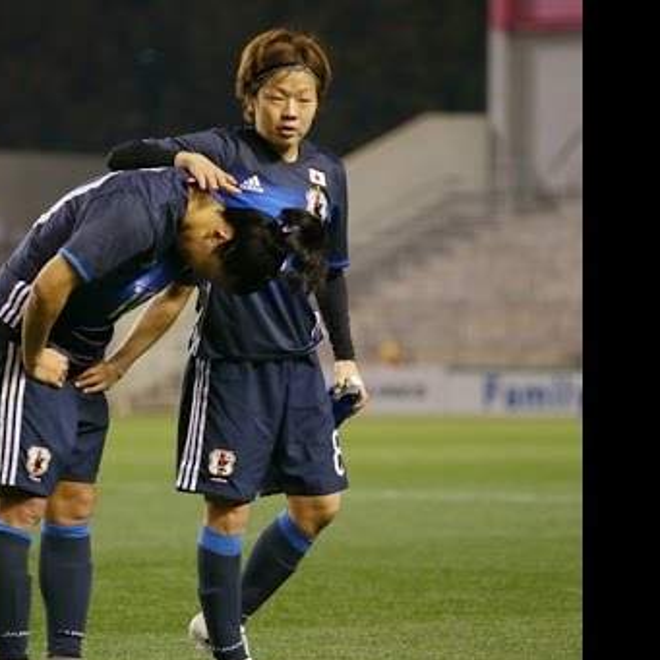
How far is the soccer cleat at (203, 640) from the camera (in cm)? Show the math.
Edges: (188, 627), (249, 647)
True span ≈ 23.5 cm
Span in pixels = √((249 - 188)² + (647 - 627)²) = 64 px
Focal length ≈ 4460 px
Distance from the camera = focal length × true span / span in pixels = 4460 × 23.5 / 64 = 1637.7 cm
